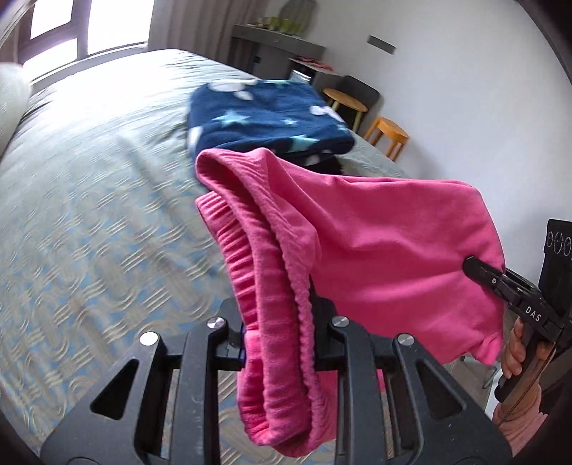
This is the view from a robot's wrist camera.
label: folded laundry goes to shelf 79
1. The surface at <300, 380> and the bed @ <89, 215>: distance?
12.9 in
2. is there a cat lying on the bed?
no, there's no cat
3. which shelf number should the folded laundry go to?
it should go to shelf 79.
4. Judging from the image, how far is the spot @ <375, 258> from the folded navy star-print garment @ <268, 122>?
10.0 in
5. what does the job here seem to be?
folding clothes on a bed
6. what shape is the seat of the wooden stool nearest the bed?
it looks round.
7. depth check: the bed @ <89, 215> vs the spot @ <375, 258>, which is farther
the bed
